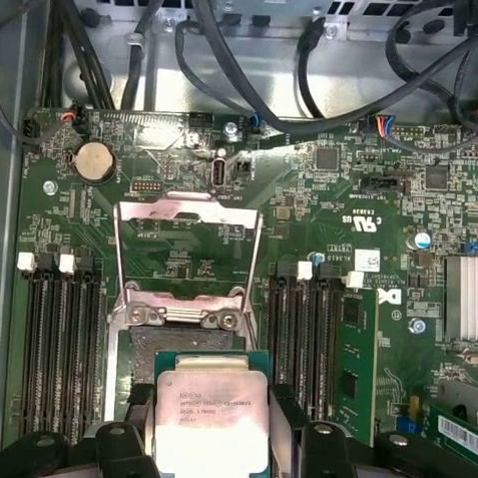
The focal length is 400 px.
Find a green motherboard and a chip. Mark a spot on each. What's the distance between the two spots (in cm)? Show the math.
Green motherboard: at (365, 219), depth ~ 20.7 cm
Chip: at (327, 157), depth ~ 20.9 cm
Gap across the image ~ 3.8 cm
Depth gap = 20.9 - 20.7 = 0.2 cm
Distance = sqrt(gap across the image**2 + depth gap**2) = sqrt(3.8**2 + 0.2**2) = 3.8 cm
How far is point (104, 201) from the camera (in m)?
0.210
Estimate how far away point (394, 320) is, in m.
0.204
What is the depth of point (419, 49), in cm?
22.8
